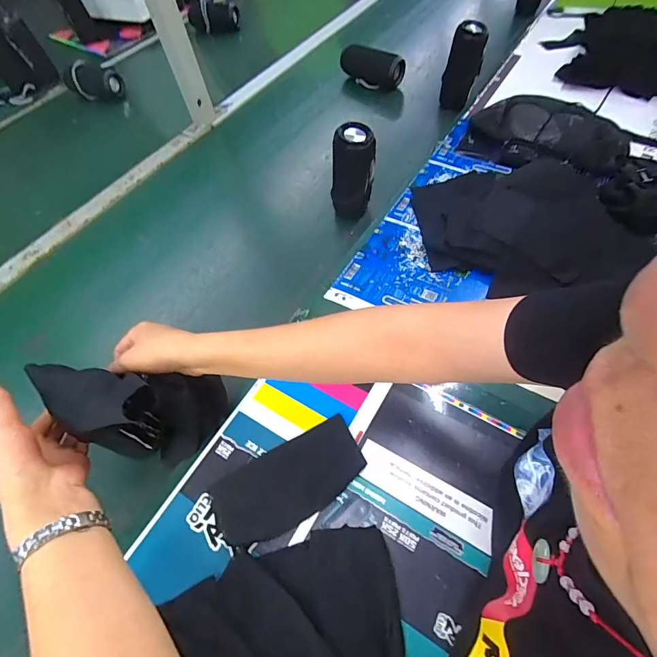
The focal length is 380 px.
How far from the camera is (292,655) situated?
32.4 centimetres

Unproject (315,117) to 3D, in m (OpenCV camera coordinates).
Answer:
(-0.028, -0.473, 0.854)

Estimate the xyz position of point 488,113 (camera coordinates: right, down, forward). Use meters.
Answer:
(0.308, -0.413, 0.733)

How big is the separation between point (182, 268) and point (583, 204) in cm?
63.1

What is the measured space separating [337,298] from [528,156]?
43.2 centimetres

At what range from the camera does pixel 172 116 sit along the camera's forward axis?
1140 mm

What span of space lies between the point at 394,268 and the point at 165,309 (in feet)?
1.205

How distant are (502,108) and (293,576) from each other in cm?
81.9

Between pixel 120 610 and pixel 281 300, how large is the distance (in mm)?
438

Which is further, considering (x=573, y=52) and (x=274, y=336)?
(x=573, y=52)

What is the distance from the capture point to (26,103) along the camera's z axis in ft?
3.168

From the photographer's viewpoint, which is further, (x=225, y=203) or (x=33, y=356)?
(x=225, y=203)

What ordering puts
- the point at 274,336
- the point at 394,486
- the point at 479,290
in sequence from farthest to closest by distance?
the point at 479,290 > the point at 394,486 > the point at 274,336

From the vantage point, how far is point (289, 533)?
0.410 metres

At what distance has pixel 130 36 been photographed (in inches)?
44.26

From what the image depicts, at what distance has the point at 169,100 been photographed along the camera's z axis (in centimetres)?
109.8

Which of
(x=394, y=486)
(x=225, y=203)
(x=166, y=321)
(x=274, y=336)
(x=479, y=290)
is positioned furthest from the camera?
(x=225, y=203)

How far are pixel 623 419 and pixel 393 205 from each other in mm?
631

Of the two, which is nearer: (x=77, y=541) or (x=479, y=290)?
(x=77, y=541)

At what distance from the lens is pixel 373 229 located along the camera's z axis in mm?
640

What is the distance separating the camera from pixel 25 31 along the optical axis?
0.929 m

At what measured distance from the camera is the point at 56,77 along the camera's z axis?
1007mm

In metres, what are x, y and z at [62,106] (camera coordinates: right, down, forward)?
(-0.662, -0.553, 0.950)
